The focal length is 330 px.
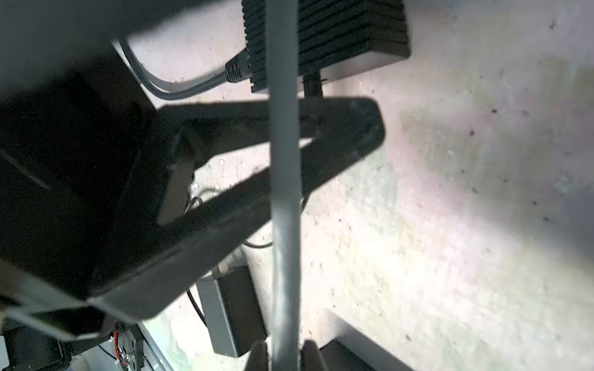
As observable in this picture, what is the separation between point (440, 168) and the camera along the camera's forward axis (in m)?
0.129

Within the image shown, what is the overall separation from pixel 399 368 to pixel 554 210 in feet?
0.309

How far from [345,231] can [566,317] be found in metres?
0.084

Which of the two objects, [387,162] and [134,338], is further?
[134,338]

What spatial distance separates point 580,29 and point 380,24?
2.18 inches

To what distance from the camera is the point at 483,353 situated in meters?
0.130

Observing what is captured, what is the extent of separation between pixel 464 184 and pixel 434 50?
4.7 cm

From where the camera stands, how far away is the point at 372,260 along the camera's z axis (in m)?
0.158

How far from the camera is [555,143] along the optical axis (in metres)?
0.104

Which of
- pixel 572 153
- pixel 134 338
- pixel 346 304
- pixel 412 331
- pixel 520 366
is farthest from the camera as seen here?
pixel 134 338

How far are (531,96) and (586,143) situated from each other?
0.019m

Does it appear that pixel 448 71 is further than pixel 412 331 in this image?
No

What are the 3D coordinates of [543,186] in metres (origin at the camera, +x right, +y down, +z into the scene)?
(0.077, 0.000, 0.108)

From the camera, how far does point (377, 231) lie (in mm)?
153

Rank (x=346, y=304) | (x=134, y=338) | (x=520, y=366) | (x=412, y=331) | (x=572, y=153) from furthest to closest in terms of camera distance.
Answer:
(x=134, y=338), (x=346, y=304), (x=412, y=331), (x=520, y=366), (x=572, y=153)

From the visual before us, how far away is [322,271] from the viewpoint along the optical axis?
0.181 m

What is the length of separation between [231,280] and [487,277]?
0.492ft

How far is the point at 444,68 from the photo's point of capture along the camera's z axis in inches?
4.76

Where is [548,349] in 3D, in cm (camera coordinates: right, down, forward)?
(8.3, 5.1, 11.6)

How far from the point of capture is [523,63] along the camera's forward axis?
106 mm

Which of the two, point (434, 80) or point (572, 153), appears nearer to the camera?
point (572, 153)

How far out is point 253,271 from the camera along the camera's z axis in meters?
0.226

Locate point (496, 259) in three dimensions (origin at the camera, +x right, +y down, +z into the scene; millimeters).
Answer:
(70, 24, 121)
